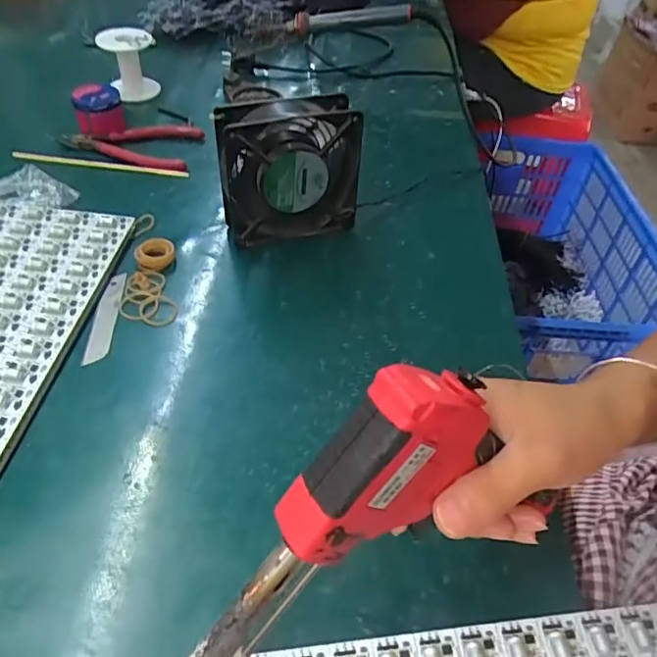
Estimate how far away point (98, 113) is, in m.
0.61
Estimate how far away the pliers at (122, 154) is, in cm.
62.1
